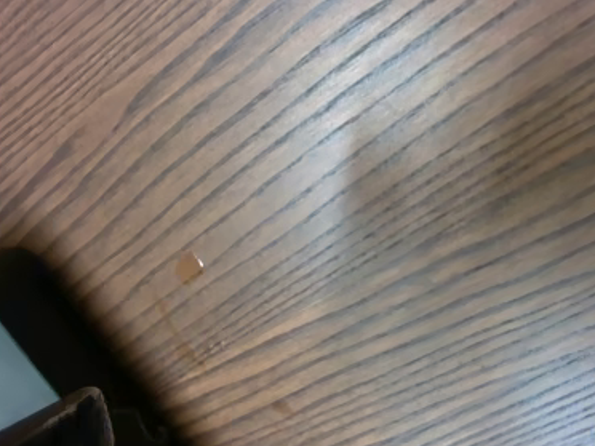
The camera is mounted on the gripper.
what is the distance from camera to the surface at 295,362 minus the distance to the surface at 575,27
2.5 inches

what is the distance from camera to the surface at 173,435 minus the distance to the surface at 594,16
3.8 inches

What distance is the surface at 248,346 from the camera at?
9.5 inches

